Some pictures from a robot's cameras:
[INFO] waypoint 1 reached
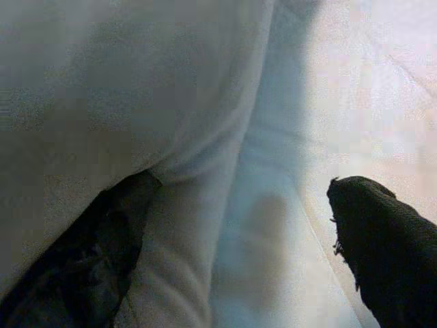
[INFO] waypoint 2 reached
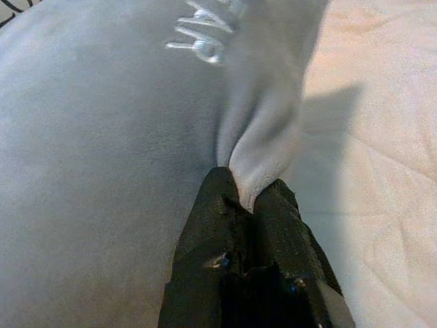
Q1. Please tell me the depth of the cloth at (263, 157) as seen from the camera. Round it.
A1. Approx. 4 inches.

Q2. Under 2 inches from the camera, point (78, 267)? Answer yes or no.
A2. No.

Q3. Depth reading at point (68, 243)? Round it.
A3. Approx. 3 inches.

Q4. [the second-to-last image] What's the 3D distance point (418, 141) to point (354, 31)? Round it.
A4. Approx. 4 inches.

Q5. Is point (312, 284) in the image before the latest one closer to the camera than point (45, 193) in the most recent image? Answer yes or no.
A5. No.

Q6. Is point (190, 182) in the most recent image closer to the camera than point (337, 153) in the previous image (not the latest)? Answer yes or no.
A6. Yes.

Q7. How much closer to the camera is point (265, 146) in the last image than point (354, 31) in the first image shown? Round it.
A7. 4 inches.

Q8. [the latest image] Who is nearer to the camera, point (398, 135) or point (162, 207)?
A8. Point (162, 207).

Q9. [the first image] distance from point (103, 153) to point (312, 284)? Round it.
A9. Approx. 4 inches.

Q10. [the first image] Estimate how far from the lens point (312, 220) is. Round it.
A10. Approx. 6 inches.

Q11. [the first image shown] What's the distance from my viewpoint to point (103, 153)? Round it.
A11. Approx. 3 inches.

